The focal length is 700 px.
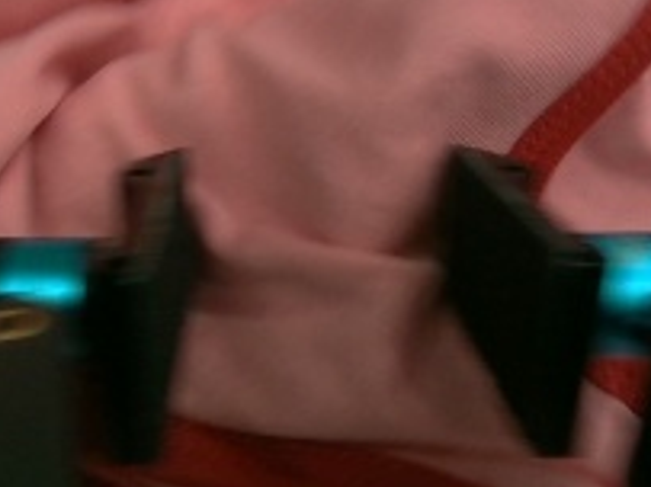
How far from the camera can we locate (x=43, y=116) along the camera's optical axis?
0.133 meters

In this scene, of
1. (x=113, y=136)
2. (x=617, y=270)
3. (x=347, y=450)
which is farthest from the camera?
(x=113, y=136)

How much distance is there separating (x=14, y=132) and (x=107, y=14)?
0.044 meters

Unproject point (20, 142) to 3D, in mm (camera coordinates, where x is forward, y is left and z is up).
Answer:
(128, 59, 19)

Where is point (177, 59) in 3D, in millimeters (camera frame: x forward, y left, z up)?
(137, 30, 37)

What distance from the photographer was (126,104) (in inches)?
5.14

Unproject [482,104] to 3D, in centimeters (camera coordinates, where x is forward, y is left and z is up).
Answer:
(12.1, -2.6, 2.4)

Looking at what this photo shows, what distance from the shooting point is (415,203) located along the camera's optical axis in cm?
11.7

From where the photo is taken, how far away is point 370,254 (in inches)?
4.41

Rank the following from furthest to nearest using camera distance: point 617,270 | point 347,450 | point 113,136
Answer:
point 113,136 > point 347,450 > point 617,270

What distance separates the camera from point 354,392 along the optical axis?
10.2 centimetres

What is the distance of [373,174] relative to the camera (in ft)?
0.380

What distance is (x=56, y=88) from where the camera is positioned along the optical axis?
0.137 m

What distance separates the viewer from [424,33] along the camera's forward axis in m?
0.115

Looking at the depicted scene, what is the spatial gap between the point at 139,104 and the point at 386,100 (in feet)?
0.158

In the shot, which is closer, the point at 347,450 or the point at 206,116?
the point at 347,450

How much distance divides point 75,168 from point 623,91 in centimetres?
10.1

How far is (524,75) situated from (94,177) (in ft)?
0.254

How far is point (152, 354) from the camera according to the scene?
7.8cm

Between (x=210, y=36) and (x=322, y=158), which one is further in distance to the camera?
(x=210, y=36)
